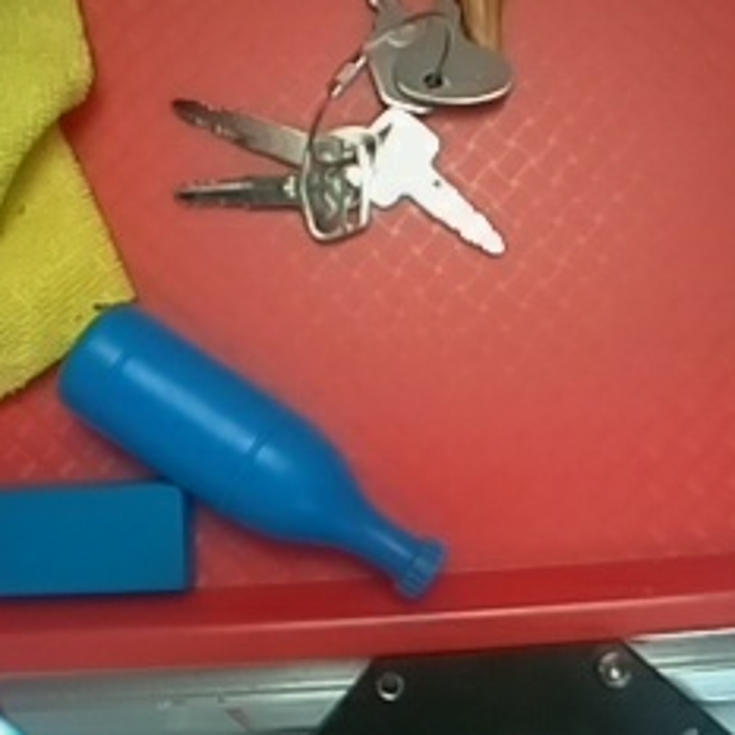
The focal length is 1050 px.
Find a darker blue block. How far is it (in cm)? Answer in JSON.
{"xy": [74, 540], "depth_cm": 29.7}
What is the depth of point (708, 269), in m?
0.327
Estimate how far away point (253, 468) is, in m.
0.290
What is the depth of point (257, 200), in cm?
32.5
